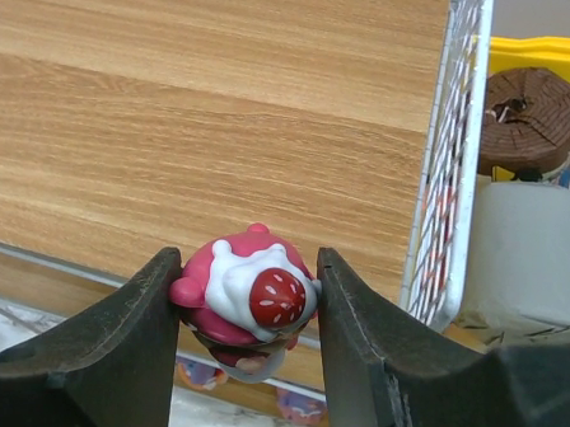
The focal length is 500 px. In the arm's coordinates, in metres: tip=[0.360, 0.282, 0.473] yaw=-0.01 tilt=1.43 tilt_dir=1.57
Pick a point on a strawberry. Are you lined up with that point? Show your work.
Strawberry: pixel (276, 292)
Where the gripper would land, going straight down: (250, 259)
Error right in the picture ≈ 0.009 m
Error up in the picture ≈ -0.022 m
Picture right, in the arm's axes = (cos(yaw), sin(yaw)) = (cos(-0.01), sin(-0.01)) = (1.000, -0.010)
Picture up, in the arm's axes = (-sin(yaw), cos(yaw)) = (0.010, 1.000)
Move = error right * picture right + error up * picture up = 0.009 * (1.000, -0.010) + (-0.022) * (0.010, 1.000) = (0.009, -0.022) m
Goal = tip + move = (0.360, 0.282) + (0.009, -0.022) = (0.369, 0.260) m
Distance to move = sqrt(0.009^2 + (-0.022)^2) = 0.024 m
Lined up (within 0.02 m)? 0.024 >= 0.02, so no
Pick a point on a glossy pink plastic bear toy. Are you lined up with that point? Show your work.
Glossy pink plastic bear toy: pixel (246, 292)
Where the gripper would land, going straight down: (250, 259)
Error right in the picture ≈ 0.002 m
Error up in the picture ≈ -0.021 m
Picture right, in the arm's axes = (cos(yaw), sin(yaw)) = (cos(-0.01), sin(-0.01)) = (1.000, -0.010)
Picture up, in the arm's axes = (-sin(yaw), cos(yaw)) = (0.010, 1.000)
Move = error right * picture right + error up * picture up = 0.002 * (1.000, -0.010) + (-0.021) * (0.010, 1.000) = (0.002, -0.021) m
Goal = tip + move = (0.360, 0.282) + (0.002, -0.021) = (0.362, 0.261) m
Distance to move = sqrt(0.002^2 + (-0.021)^2) = 0.021 m
Lined up (within 0.02 m)? 0.021 >= 0.02, so no
